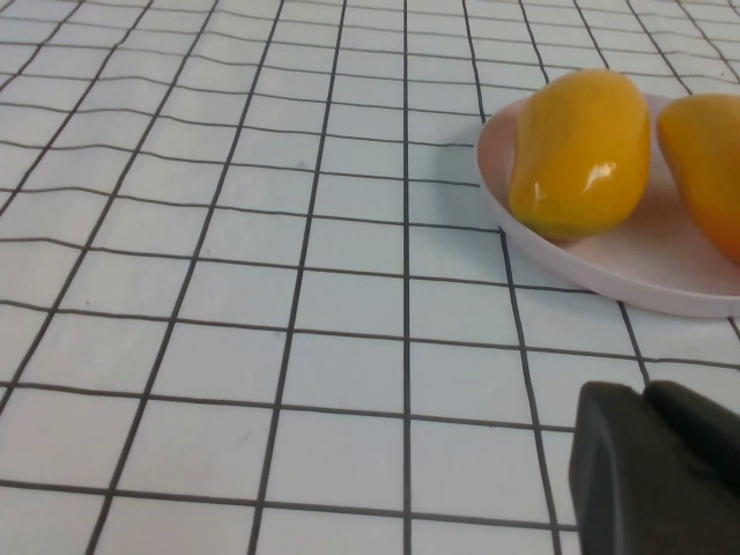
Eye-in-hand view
Horizontal centring requires the fruit @ 582,153 to move toward the left.
Along the image's vertical axis, the pink plate @ 653,263 is displaced from the fruit @ 582,153 in this direction: down.
To be horizontally centred in the photo, the pink plate @ 653,263 would need to move left.
